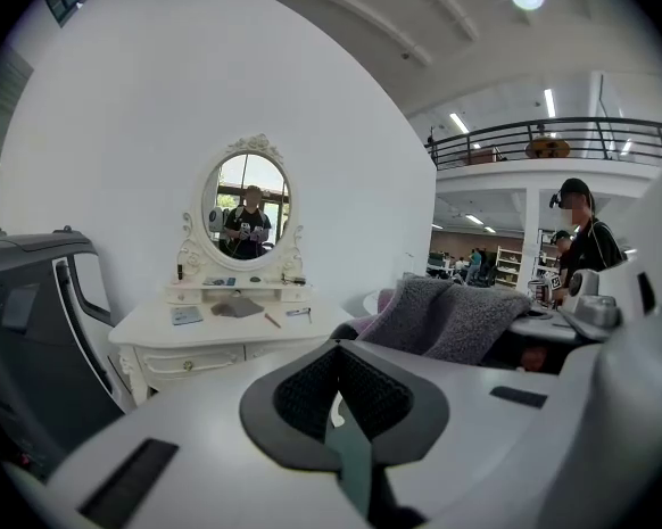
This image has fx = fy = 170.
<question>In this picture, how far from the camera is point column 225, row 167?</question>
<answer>Approx. 71.9 cm.</answer>
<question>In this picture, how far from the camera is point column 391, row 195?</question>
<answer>Approx. 125.3 cm.</answer>
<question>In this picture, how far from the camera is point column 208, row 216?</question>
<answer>Approx. 73.9 cm.</answer>
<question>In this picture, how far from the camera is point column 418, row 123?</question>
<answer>Approx. 351.3 cm.</answer>
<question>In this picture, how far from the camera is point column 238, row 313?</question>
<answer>Approx. 65.0 cm.</answer>
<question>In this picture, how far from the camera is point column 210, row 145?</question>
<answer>Approx. 62.9 cm.</answer>
